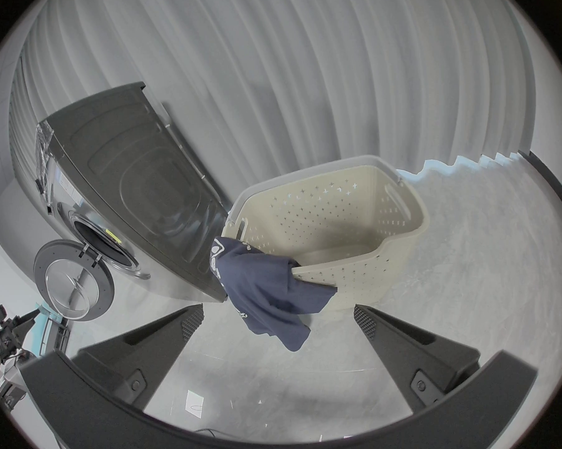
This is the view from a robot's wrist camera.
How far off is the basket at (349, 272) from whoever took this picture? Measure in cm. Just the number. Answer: 27.0
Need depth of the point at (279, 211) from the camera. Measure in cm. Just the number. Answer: 48.9
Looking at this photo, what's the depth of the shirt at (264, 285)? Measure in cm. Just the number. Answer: 25.4
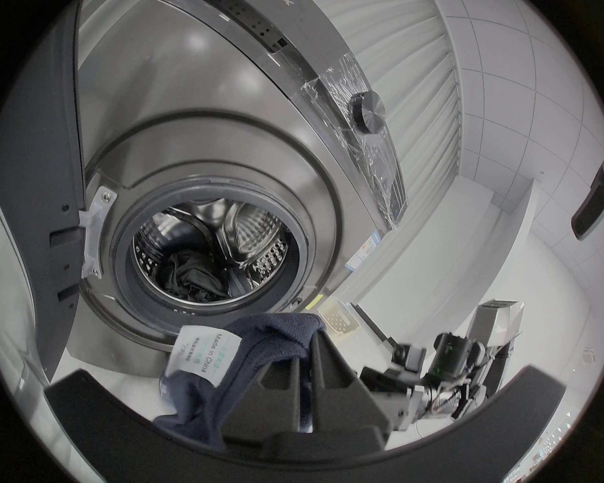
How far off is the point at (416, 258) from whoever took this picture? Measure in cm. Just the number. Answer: 209.0
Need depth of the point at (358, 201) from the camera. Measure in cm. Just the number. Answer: 26.9
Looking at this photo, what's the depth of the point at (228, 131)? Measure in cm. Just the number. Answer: 13.7
